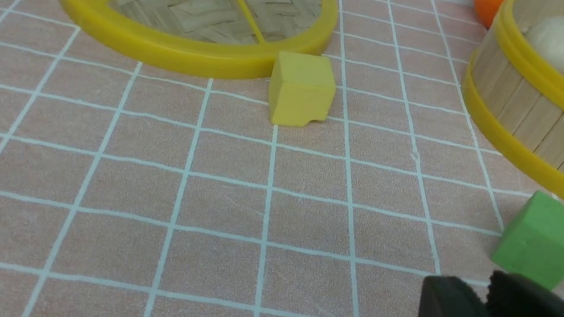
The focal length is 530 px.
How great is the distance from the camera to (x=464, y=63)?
484 mm

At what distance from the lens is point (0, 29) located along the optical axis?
35.9 centimetres

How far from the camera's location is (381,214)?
0.32 meters

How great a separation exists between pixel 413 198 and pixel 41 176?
0.22 meters

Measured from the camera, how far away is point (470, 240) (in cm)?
32.5

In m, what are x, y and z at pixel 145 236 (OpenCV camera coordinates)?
(-0.069, 0.039, 0.267)

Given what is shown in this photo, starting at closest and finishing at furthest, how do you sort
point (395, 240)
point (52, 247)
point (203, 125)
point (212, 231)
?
1. point (52, 247)
2. point (212, 231)
3. point (395, 240)
4. point (203, 125)

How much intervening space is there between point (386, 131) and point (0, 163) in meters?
0.25

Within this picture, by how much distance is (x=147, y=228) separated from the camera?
271 millimetres

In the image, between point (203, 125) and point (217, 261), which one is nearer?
point (217, 261)

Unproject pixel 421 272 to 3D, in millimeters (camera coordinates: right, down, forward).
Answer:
(77, 63, 296)

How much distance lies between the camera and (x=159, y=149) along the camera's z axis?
0.32 metres

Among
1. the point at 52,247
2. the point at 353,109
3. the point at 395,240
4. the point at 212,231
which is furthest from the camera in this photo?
the point at 353,109

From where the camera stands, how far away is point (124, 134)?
316mm

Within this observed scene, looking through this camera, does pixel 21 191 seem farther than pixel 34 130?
No

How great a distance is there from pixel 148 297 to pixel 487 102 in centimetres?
28.8

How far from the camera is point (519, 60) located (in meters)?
0.37

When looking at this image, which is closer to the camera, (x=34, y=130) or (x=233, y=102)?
(x=34, y=130)

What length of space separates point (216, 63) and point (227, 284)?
0.17 meters

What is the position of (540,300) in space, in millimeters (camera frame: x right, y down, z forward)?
(49, 27, 103)

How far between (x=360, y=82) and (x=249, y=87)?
0.10m

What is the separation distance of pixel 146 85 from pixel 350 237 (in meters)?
0.17

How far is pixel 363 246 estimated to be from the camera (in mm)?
300
